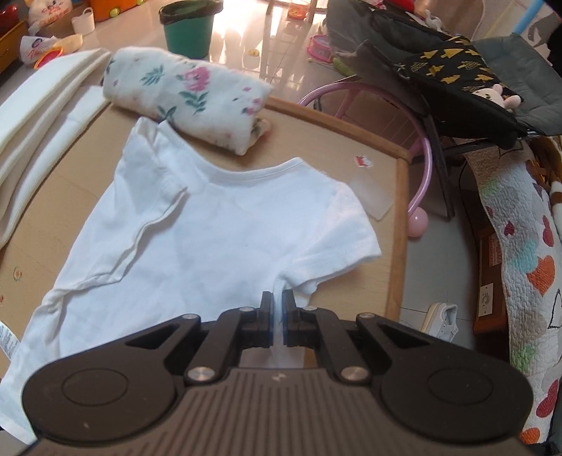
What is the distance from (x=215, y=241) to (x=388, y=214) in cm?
16.1

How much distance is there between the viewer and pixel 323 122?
0.843 ft

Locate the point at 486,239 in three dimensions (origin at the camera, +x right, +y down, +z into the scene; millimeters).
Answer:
(851, 15, 815)

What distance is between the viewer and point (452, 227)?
86.6 centimetres

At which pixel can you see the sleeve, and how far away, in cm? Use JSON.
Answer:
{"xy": [346, 233], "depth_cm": 17.0}

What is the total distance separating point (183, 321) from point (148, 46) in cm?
147.3

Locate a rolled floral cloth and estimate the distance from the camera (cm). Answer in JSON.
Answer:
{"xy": [190, 95], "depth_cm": 18.6}

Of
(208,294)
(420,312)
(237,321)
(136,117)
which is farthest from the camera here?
(420,312)

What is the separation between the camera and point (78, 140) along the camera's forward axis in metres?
0.200

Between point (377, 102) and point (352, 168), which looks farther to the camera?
point (377, 102)

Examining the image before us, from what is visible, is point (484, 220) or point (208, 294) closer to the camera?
point (208, 294)

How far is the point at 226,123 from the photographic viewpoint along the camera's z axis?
19.1 cm

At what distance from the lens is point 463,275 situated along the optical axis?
799 mm

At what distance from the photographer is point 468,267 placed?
81.8cm

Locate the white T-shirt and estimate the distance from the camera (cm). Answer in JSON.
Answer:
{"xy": [225, 246], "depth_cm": 18.6}

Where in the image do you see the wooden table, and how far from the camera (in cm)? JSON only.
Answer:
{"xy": [399, 196], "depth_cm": 24.4}

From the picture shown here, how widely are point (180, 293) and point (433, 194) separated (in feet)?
3.387

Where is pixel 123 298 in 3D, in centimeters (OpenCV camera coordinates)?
(-11.1, 4.6, 16.1)

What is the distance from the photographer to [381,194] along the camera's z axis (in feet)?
0.788

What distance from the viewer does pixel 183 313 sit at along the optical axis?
16.6cm

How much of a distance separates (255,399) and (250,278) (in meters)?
0.133
